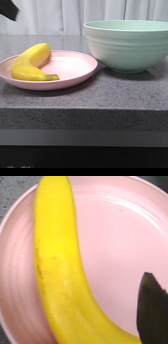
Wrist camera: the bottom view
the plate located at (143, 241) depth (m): 0.28
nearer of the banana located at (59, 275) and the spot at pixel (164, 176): banana located at (59, 275)
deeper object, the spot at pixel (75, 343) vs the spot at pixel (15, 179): spot at pixel (15, 179)
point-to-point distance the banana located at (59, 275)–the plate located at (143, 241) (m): 0.11
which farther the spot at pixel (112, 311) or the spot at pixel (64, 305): spot at pixel (112, 311)
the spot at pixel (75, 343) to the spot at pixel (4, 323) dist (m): 0.05
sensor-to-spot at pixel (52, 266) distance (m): 0.20
